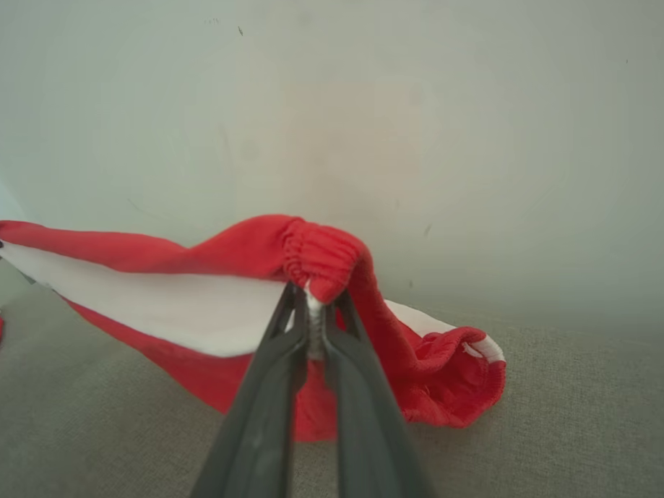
<question>What's the depth of the point at <528, 45> in this frame?
(A) 25.9 centimeters
(B) 18.2 centimeters</question>
<answer>(A)</answer>
<question>What's the z-distance of the point at <443, 22> from the camera?
(A) 15.6 centimeters
(B) 5.1 centimeters
(C) 27.2 centimeters
(D) 9.0 centimeters</question>
<answer>(C)</answer>
<question>Estimate the camera's range to the point at <108, 397>.
(A) 37.2 centimeters
(B) 21.4 centimeters
(C) 64.7 centimeters</question>
<answer>(B)</answer>
<question>please estimate depth for the point at <79, 449>
(A) 19.1 centimeters
(B) 13.3 centimeters</question>
<answer>(A)</answer>
<question>Measure the point at <157, 383> to the point at <175, 412>, straight line.
(A) 1.6 centimeters
(B) 4.5 centimeters
(C) 7.4 centimeters
(D) 2.7 centimeters</question>
<answer>(D)</answer>
<question>The point at <175, 412> is how far from the camera?
(A) 19.8 centimeters
(B) 29.1 centimeters</question>
<answer>(A)</answer>
<question>Find the distance between the point at <157, 383> and the camera.
(A) 5.9 centimeters
(B) 41.3 centimeters
(C) 11.3 centimeters
(D) 21.6 centimeters</question>
<answer>(D)</answer>
